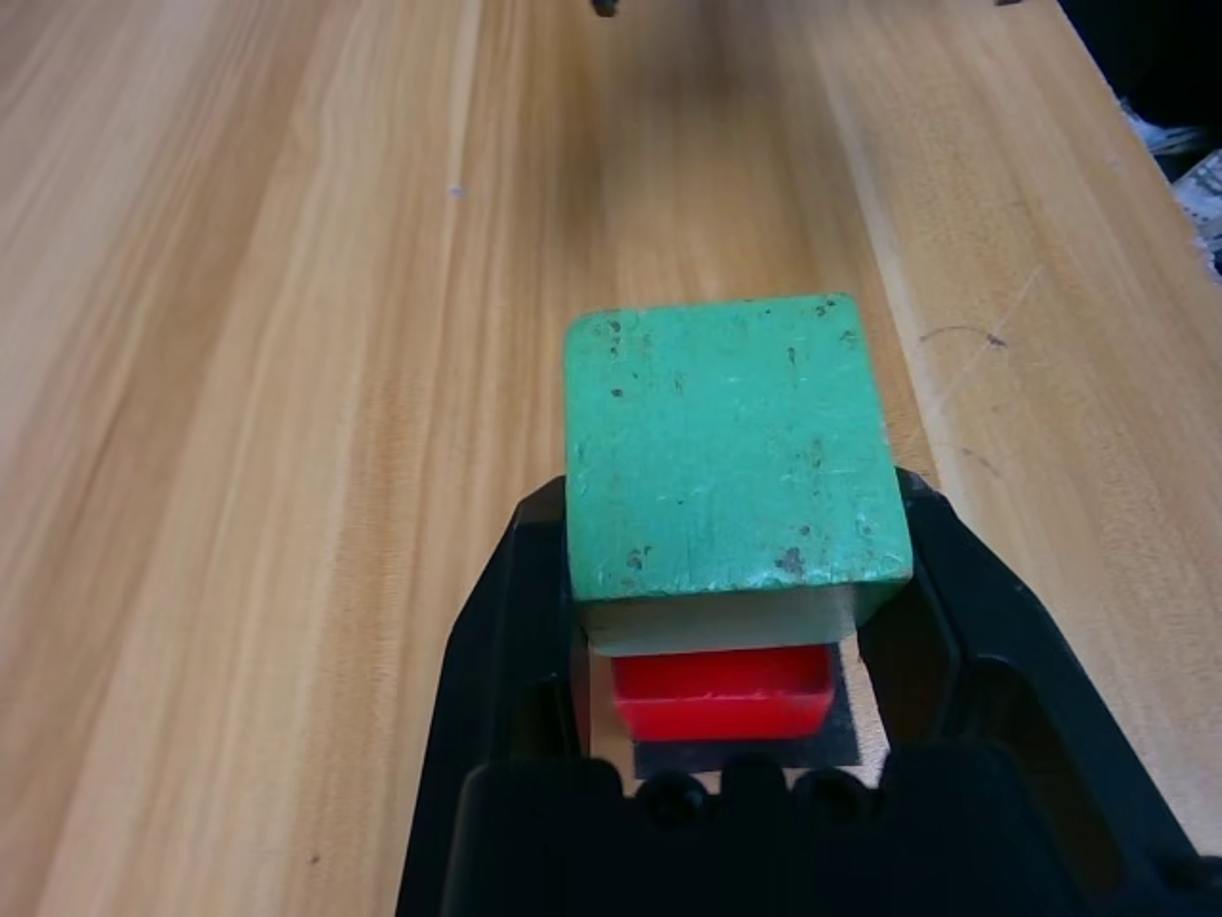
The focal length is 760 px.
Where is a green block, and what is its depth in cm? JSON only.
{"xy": [736, 511], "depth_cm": 9.0}
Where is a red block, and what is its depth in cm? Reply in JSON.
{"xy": [736, 692], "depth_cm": 12.8}
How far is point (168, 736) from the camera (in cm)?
18.3
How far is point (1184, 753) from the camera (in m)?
0.15
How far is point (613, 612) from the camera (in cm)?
9.3
